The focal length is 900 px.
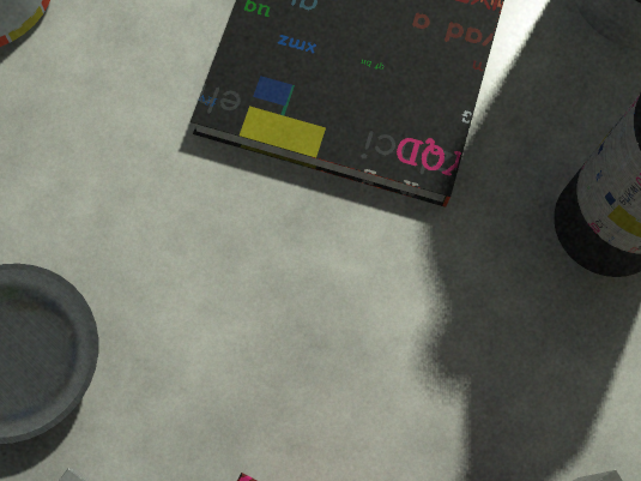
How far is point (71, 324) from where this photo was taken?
0.447 metres

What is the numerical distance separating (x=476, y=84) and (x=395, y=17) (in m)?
0.059

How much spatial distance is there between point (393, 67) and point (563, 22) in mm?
109

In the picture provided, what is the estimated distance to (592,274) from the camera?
474 mm

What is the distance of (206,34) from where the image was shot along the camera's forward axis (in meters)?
0.510

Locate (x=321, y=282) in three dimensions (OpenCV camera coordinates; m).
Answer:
(0.001, 0.022, 0.467)

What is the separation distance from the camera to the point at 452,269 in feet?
1.547

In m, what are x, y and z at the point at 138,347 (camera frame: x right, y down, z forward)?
(-0.092, 0.054, 0.452)

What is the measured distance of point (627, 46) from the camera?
51.5 cm

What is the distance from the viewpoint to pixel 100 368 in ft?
1.471

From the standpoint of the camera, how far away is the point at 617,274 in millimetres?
468

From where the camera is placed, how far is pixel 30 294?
1.479ft

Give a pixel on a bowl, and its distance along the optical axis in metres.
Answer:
(6,353), 0.445 metres

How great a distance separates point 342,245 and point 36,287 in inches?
6.20
